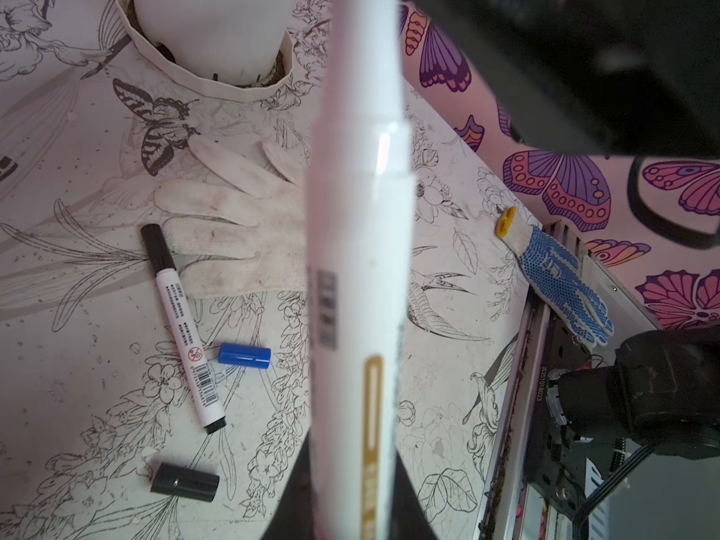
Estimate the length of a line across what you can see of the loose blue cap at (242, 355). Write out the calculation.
Physical size ≈ 3.5 cm
Edges: (218, 352), (271, 359)
Apparent size = sqrt((271 - 218)^2 + (359 - 352)^2) = 53 px
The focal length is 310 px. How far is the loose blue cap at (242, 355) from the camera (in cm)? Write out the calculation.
Distance = focal length * physical size / apparent size = 310 * 3.5 / 53 = 20.5 cm
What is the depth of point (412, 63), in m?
0.500
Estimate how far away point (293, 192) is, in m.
0.292
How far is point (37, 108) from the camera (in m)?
0.224
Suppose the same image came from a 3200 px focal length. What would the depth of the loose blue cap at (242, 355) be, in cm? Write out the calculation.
Distance = focal length * physical size / apparent size = 3200 * 3.5 / 53 = 211.3 cm
